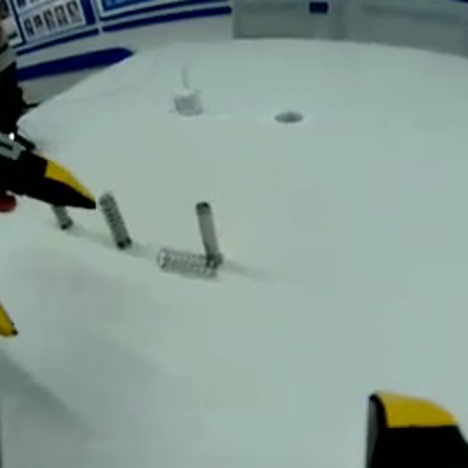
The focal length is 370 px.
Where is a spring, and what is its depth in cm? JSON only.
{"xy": [188, 263], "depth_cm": 31.1}
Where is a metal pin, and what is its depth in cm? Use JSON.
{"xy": [204, 211], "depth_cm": 27.3}
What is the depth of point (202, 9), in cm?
211.4
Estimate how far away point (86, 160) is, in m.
0.524
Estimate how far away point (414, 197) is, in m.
0.313
